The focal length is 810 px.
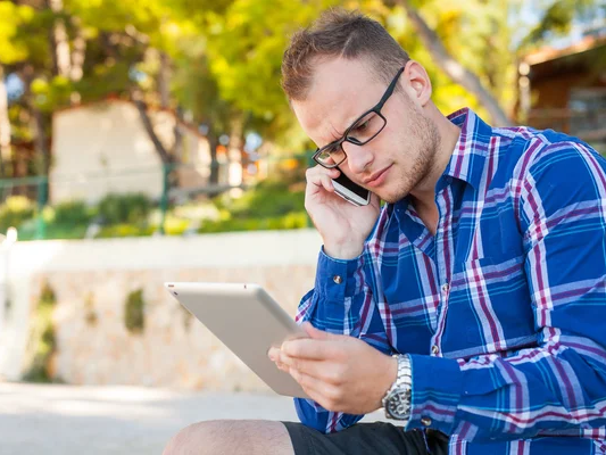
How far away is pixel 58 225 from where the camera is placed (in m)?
13.3

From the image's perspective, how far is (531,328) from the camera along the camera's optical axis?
5.14ft

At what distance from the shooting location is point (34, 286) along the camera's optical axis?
41.2 feet

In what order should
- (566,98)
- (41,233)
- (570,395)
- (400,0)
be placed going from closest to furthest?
(570,395), (400,0), (41,233), (566,98)

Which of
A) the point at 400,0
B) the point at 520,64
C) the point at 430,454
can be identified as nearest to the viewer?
the point at 430,454

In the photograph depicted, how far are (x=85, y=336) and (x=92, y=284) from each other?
0.75m

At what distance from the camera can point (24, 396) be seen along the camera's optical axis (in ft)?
28.5

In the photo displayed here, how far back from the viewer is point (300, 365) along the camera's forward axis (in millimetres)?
1333

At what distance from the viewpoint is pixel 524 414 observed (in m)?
1.31

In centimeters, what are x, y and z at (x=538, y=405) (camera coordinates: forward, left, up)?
(131, -38, -29)

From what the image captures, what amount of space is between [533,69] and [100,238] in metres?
11.9

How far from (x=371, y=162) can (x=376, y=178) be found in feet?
0.13

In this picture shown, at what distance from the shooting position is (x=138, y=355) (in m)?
11.4

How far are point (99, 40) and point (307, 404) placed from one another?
19364 mm

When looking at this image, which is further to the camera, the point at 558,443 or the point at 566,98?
the point at 566,98

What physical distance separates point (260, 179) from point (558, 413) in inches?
448

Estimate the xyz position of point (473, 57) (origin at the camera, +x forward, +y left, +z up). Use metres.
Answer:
(13.56, -2.85, 2.84)

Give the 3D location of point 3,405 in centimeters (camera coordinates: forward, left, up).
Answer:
(740, 271, -161)

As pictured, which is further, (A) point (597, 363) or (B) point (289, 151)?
(B) point (289, 151)

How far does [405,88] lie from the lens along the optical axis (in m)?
1.87

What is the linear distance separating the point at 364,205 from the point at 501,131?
1.46 feet

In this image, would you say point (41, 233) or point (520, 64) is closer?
point (41, 233)

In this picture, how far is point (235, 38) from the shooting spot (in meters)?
12.2
